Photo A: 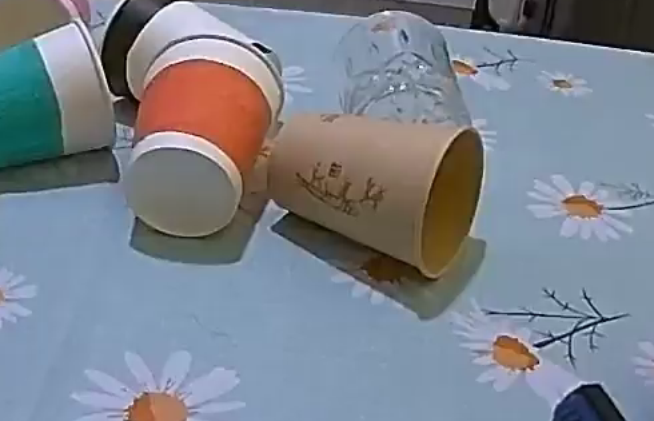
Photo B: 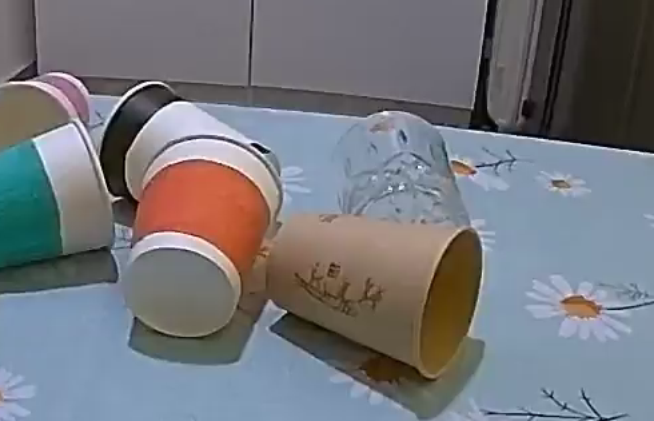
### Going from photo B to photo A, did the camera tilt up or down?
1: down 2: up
1

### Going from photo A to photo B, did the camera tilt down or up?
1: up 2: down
1

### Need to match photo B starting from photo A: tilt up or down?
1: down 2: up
2

